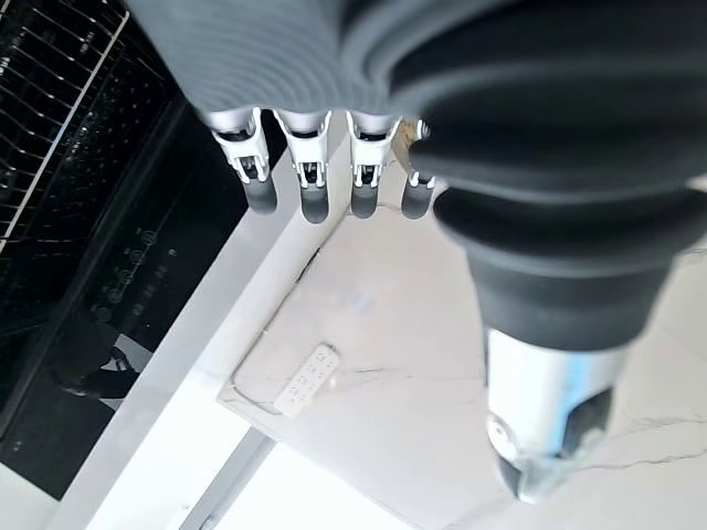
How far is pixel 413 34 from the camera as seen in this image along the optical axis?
50 mm

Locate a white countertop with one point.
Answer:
(442,375)

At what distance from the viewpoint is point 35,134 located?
32.3 cm

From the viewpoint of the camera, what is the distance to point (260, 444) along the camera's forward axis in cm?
105.4

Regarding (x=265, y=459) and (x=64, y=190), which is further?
(x=265, y=459)

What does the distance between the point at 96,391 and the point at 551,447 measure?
0.433m

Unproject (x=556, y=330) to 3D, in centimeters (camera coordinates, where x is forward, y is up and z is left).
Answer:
(5.7, -0.8, -3.2)

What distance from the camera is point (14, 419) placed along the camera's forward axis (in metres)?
0.373

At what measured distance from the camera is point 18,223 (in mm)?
341

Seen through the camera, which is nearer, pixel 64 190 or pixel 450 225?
pixel 450 225

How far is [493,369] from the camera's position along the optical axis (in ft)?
0.235

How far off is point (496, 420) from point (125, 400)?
1.208 ft

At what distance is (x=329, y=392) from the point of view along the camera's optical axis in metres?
0.877

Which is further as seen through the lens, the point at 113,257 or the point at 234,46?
the point at 113,257

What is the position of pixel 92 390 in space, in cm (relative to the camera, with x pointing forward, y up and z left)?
(35.8, -11.0, 28.2)

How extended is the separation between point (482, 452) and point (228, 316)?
2.719ft

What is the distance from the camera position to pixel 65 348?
1.179 ft

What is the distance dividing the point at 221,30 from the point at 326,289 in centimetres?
78.2
